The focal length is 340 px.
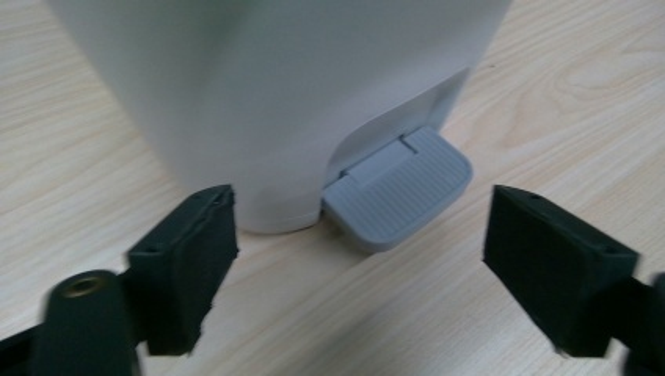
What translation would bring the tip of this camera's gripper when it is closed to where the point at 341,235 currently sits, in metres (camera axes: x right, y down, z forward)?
(-0.005, 0.016, 0.059)

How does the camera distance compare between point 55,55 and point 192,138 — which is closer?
point 192,138

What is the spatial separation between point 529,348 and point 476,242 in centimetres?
5.2

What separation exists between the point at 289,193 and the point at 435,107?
84mm

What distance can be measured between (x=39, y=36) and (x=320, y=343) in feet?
0.930

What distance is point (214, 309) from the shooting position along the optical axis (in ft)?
0.491

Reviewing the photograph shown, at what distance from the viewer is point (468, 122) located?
22.0 centimetres

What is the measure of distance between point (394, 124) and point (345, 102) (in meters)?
0.057

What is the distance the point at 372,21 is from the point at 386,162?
85mm

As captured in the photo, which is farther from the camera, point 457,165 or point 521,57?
point 521,57

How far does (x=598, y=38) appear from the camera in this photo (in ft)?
0.920

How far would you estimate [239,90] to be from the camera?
0.083m

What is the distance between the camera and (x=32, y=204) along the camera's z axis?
0.559ft

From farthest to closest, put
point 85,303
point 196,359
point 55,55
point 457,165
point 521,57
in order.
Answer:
point 521,57, point 55,55, point 457,165, point 196,359, point 85,303

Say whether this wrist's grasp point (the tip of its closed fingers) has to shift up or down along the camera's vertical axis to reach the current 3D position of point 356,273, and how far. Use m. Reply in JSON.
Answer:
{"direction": "down", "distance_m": 0.033}

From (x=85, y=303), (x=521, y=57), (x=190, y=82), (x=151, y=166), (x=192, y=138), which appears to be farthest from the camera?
(x=521, y=57)

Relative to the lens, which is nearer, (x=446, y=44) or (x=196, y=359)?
(x=446, y=44)

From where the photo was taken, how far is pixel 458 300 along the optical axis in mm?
159

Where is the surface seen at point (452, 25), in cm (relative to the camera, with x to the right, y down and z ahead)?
(3.6, -4.9, 10.1)

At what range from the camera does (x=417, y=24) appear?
9.1 cm

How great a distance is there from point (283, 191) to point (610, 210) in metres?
0.188

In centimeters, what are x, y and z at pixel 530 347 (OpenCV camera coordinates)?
(8.8, 7.1, 15.0)

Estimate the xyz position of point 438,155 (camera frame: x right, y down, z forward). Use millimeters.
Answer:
(50, -16, 162)

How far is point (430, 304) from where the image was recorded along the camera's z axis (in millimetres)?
158

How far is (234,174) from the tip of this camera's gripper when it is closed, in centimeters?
4.4

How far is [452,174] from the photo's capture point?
0.513 ft

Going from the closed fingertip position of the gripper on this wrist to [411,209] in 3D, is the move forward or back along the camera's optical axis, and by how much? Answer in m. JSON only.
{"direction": "forward", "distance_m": 0.032}
